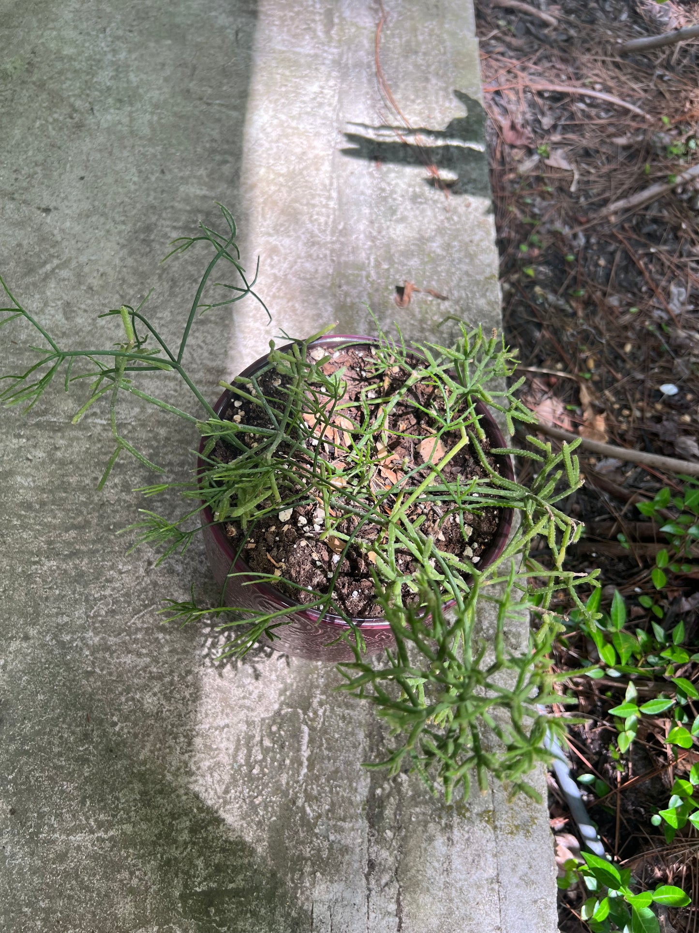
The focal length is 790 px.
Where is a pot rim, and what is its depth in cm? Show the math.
Position in the image: (283, 597)
Edge pixels: (216, 541), (510, 457)
Size in the image = sqrt((510 - 216)**2 + (541 - 457)**2) = 306 px
Real size ~ 15.9 cm
Distance from the camera = focal length * real size / size in the image = 790 * 15.9 / 306 = 41.0 cm
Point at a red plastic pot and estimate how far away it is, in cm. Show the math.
Position in the image: (304, 619)
Edge pixels: (254, 611), (483, 407)
Size in the image = sqrt((483 - 254)**2 + (611 - 407)**2) = 307 px
Real size ~ 16.1 cm
Distance from the camera = focal length * real size / size in the image = 790 * 16.1 / 307 = 41.4 cm
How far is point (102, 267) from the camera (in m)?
0.585
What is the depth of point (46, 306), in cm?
57.0
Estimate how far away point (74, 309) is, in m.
0.571
